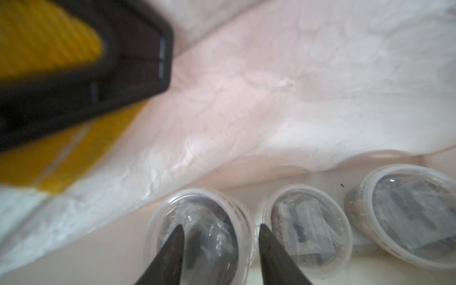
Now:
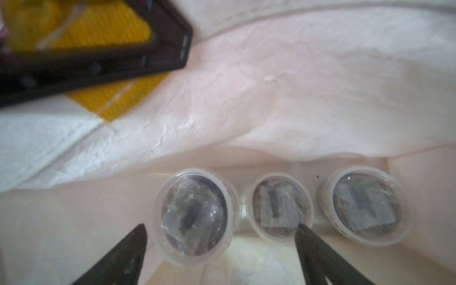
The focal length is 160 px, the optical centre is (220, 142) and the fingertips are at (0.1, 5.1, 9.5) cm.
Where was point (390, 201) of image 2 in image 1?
[449, 205]
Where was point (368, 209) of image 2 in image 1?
[422, 219]
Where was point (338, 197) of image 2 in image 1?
[379, 207]
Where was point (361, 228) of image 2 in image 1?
[418, 245]
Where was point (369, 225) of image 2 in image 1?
[428, 240]
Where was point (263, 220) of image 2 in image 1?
[287, 246]
